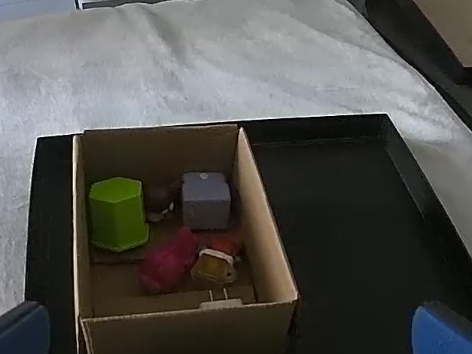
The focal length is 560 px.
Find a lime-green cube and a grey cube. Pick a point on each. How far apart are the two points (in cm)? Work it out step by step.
Lime-green cube: at (115, 199), depth ≈ 42.9 cm
Grey cube: at (202, 192), depth ≈ 46.5 cm
Gap across the image ≈ 6.7 cm
Depth gap = 46.5 - 42.9 = 3.6 cm
Total distance = √(gap across the image² + depth gap²) = √(6.7² + 3.6²) = 7.6 cm
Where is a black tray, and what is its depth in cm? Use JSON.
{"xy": [370, 240], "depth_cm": 49.9}
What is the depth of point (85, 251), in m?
0.39
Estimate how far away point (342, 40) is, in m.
0.78
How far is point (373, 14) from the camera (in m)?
0.95
